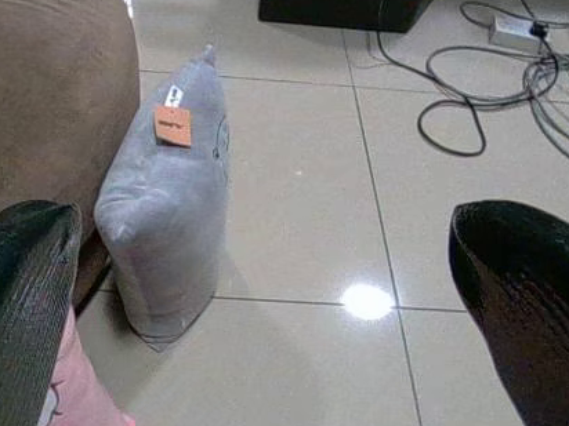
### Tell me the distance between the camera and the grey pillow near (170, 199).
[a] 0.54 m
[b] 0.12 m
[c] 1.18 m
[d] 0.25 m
a

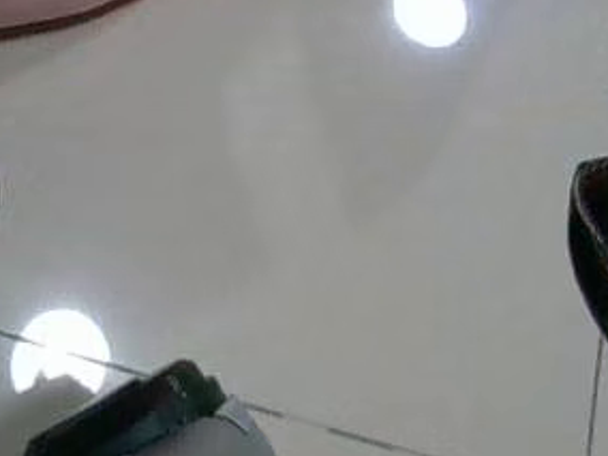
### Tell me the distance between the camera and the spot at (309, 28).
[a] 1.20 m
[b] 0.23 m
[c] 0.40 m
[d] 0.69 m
d

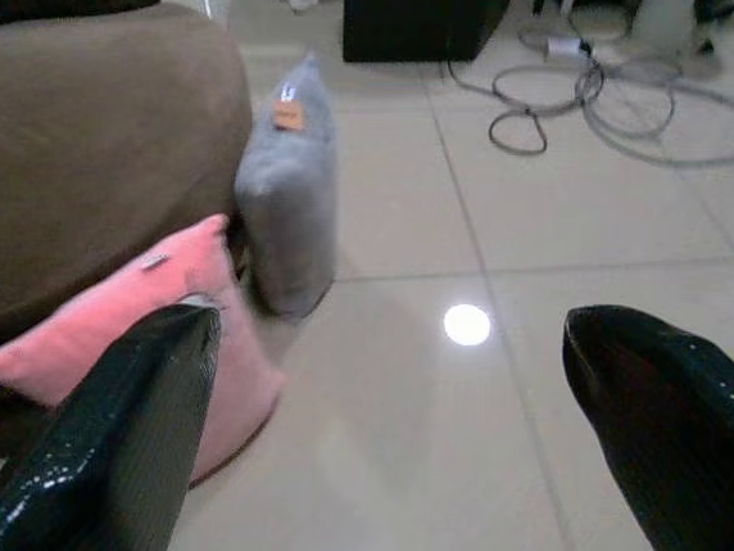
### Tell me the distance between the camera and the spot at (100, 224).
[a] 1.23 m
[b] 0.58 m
b

